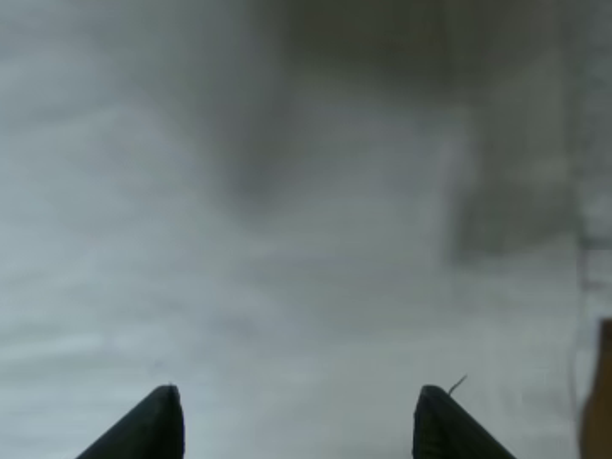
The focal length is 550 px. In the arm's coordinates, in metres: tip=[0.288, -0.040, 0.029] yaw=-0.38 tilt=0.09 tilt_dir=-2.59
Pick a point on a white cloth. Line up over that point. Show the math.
White cloth: pixel (113, 186)
Going straight down, the gripper lands at: (309, 287)
Gap right in the picture ~ -0.045 m
Gap up in the picture ~ 0.025 m
Picture right, in the arm's axes = (cos(yaw), sin(yaw)) = (cos(-0.38), sin(-0.38)) = (0.929, -0.371)
Picture up, in the arm's axes = (-sin(yaw), cos(yaw)) = (0.371, 0.929)
Move = gap right * picture right + gap up * picture up = -0.045 * (0.929, -0.371) + 0.025 * (0.371, 0.929) = (-0.033, 0.040) m
Target = tip + move = (0.288, -0.040) + (-0.033, 0.040) = (0.255, 0.000) m
Length of the move = sqrt((-0.033)**2 + 0.040**2) = 0.052 m
Lined up before the move (within 0.02 m)? 0.052 >= 0.02, so no
